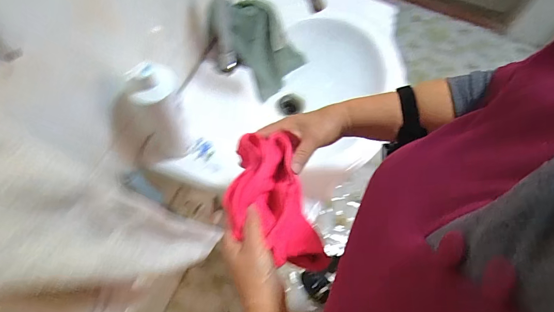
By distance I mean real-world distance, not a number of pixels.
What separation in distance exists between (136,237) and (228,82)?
1.548 feet

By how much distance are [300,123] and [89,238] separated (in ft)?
0.947

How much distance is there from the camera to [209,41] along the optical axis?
688mm

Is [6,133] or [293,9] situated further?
[293,9]

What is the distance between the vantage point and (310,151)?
17.41 inches

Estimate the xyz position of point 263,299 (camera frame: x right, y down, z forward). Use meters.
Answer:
(-0.015, 0.155, 0.376)

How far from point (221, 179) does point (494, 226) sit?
526 millimetres

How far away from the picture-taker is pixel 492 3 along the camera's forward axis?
5.907 feet

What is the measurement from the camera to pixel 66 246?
9.45 inches

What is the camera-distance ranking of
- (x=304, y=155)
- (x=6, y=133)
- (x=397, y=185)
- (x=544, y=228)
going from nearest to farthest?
(x=544, y=228)
(x=6, y=133)
(x=397, y=185)
(x=304, y=155)

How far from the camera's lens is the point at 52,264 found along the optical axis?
0.232 meters

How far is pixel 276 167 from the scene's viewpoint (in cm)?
45.5

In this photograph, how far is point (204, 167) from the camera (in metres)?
0.653

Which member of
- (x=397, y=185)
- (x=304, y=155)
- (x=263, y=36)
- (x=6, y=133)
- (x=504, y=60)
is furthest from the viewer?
(x=504, y=60)

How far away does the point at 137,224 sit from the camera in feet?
1.012

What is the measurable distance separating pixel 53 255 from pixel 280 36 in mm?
621

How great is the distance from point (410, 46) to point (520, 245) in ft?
5.510

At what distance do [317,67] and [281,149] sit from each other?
1.539 ft

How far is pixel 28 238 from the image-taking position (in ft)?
0.679

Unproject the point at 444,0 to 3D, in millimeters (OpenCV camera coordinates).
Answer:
(933, -866, 1952)

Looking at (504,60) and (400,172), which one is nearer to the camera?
(400,172)

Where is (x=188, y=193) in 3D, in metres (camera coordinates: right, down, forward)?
(-0.220, 0.094, 0.859)

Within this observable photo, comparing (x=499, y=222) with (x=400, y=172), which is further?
(x=400, y=172)
